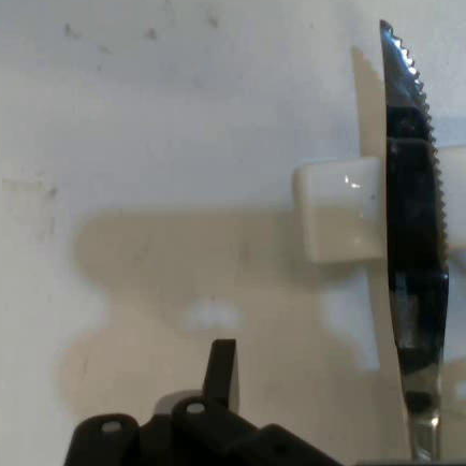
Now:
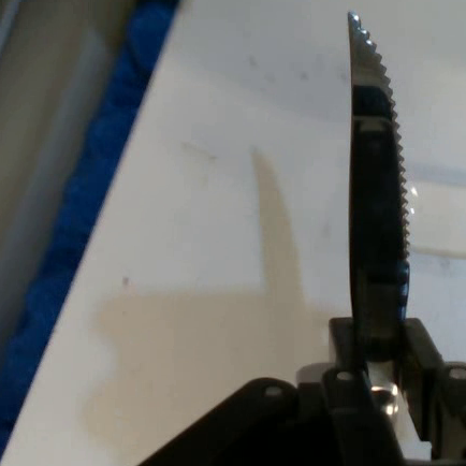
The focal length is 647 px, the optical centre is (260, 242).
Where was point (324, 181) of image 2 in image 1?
[225, 186]
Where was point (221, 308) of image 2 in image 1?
[129, 405]
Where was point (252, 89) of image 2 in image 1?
[81, 73]
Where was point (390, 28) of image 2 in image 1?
out of view
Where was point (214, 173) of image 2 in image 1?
[61, 213]
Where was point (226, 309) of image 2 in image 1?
[136, 405]
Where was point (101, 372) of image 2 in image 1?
out of view
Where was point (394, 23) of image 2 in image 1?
out of view
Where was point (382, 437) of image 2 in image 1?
on the gripper
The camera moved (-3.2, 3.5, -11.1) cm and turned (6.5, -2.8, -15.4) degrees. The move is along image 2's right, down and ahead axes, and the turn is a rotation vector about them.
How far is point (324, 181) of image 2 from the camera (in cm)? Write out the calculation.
In image 1: (225, 186)
Lens distortion: small
With the camera's turn undone = (225, 186) rotated by (-6.5, 2.8, 15.4) degrees = (263, 256)
Parallax in y = 256 − 181 = 75 px
Pixels from centre = 256 − 242 = 14 px
Depth = (focal length × move down − pixels from centre × move ahead) / parallax = (647 × 3.5 − 14 × (-11.1)) / 75 = (2264.5 − (-155.4)) / 75 = 2419.9 / 75 = 32.3 cm
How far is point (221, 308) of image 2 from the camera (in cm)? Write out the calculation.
In image 1: (129, 405)
Lens distortion: small
With the camera's turn undone = (129, 405) rotated by (-6.5, 2.8, 15.4) degrees = (108, 445)
Parallax in y = 445 − 308 = 137 px
Pixels from centre = 445 − 242 = 203 px
Depth = (focal length × move down − pixels from centre × move ahead) / parallax = (647 × 3.5 − 203 × (-11.1)) / 137 = (2264.5 − (-2253.3)) / 137 = 4517.8 / 137 = 33.0 cm
